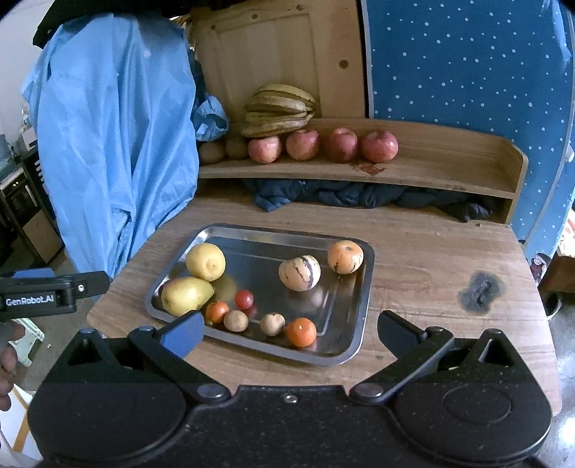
Between the steel tray at (x=354, y=345) and the blue cloth at (x=114, y=144), how far is it in centimeters? Number only. 48.8
what is distance of the tomato at (x=244, y=298) to the camera
I need it in centimeters. Number only. 34.2
I'm trying to figure out if the lemon at (x=205, y=262) or the shelf at (x=450, y=172) is closer to the camera. Which? lemon
How far off is the pear at (x=185, y=294) from whoever took this picture in centimeters? Number only. 32.1
Can you tell how far the point at (x=475, y=152) is from the camera in centimeters? Number only. 42.7
What's the distance from my viewpoint to the steel tray at (x=354, y=345) in centimeters? Number only. 27.5
